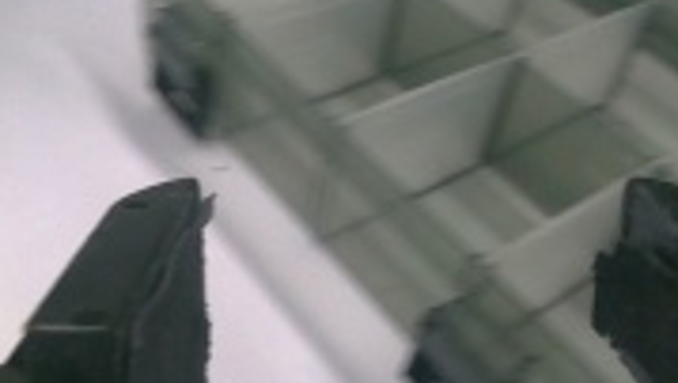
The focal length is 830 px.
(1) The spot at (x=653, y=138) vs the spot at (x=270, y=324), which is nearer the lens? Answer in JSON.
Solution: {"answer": "spot at (x=270, y=324)"}
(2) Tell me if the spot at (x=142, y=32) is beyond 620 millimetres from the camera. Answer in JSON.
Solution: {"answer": false}
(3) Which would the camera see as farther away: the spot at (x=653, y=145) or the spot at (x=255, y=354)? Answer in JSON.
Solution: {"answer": "spot at (x=653, y=145)"}
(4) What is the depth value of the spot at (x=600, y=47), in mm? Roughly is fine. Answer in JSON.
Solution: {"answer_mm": 251}
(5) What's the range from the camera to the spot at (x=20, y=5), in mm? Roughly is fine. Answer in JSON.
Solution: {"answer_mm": 278}
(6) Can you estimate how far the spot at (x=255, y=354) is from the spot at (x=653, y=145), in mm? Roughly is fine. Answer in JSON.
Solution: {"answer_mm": 155}
